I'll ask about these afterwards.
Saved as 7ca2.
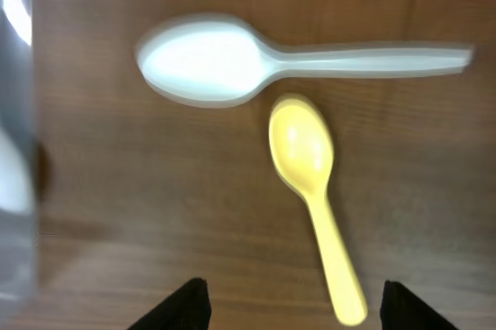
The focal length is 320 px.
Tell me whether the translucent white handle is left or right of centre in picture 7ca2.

right

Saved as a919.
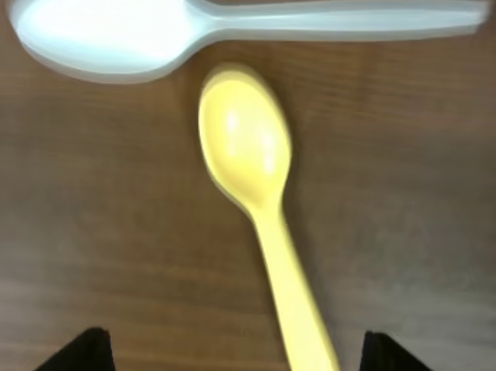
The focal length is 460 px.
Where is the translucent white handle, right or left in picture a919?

right

